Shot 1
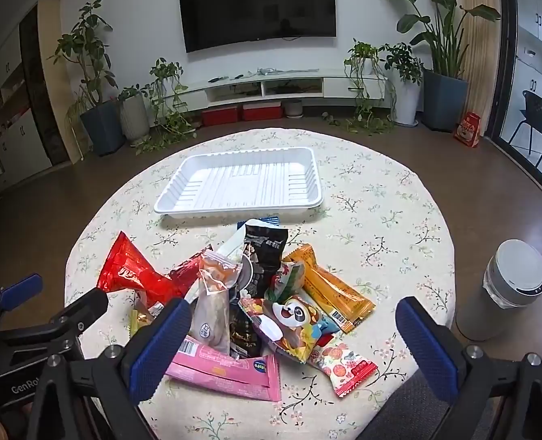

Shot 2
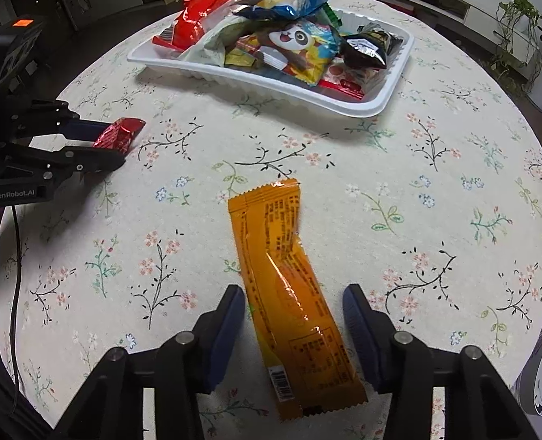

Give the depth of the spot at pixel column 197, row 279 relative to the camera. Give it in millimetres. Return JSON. {"estimate_mm": 132}
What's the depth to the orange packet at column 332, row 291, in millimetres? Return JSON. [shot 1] {"estimate_mm": 252}
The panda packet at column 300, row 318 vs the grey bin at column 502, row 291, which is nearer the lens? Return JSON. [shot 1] {"estimate": "panda packet"}
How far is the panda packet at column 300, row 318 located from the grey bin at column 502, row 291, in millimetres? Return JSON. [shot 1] {"estimate_mm": 584}
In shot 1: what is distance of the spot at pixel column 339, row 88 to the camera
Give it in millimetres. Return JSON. {"estimate_mm": 1722}
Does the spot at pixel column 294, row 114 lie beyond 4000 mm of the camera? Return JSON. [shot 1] {"estimate": false}
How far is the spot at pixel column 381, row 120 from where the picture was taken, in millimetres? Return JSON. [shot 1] {"estimate_mm": 1770}
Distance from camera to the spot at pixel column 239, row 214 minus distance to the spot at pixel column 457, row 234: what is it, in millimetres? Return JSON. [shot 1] {"estimate_mm": -529}
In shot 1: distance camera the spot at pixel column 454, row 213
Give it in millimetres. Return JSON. {"estimate_mm": 999}
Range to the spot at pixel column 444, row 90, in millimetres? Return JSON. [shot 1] {"estimate_mm": 1436}
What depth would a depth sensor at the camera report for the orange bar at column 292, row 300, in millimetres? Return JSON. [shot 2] {"estimate_mm": 109}
